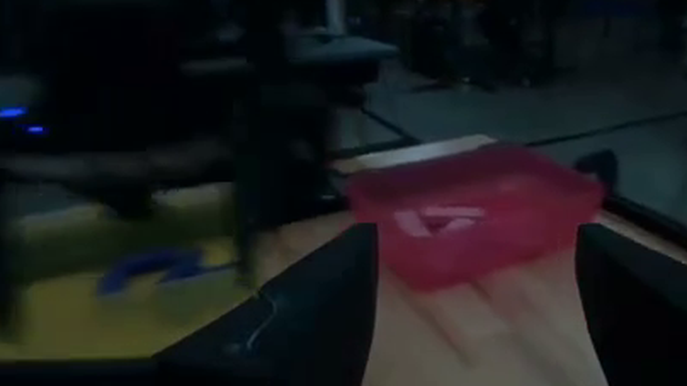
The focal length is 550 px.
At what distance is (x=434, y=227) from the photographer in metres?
0.658

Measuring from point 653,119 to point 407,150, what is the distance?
328.1cm

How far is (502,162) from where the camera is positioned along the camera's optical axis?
0.762 metres

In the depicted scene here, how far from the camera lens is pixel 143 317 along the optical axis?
1.766ft

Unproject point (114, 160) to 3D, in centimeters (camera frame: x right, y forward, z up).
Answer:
(-9.9, 26.0, 1.5)

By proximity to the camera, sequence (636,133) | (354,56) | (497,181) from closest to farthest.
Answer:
(497,181)
(354,56)
(636,133)

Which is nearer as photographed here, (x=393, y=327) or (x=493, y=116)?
(x=393, y=327)

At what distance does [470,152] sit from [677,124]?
10.816 feet

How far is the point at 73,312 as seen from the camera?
56.3cm

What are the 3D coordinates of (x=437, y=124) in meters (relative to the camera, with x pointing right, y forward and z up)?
(0.616, 3.541, 0.442)

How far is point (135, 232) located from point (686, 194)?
2604 mm

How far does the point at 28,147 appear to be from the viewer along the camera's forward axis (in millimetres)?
250

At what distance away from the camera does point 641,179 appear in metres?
2.665

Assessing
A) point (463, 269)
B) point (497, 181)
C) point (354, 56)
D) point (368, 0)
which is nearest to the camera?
point (463, 269)

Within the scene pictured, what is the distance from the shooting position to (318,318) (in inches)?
2.77

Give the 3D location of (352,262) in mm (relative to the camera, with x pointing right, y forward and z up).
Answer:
(2, 87, -11)

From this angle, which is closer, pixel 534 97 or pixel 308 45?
pixel 308 45

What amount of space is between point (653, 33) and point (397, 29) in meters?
2.331

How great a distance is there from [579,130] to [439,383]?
330.3 cm

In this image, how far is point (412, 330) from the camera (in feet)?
1.639

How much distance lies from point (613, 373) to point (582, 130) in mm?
3616

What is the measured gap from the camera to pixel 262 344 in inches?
2.54

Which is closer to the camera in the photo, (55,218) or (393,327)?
(393,327)
